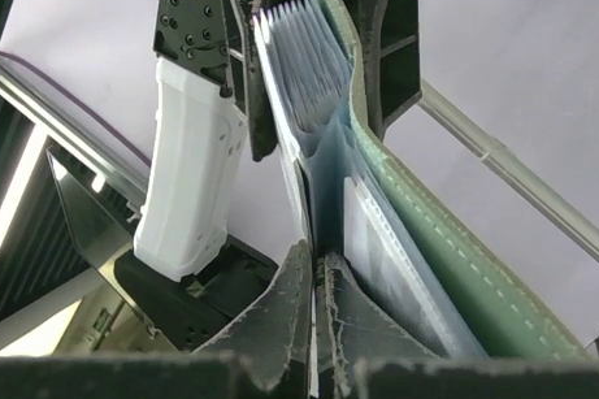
- the green cover at (x=516, y=328) left/right of gripper: Right.
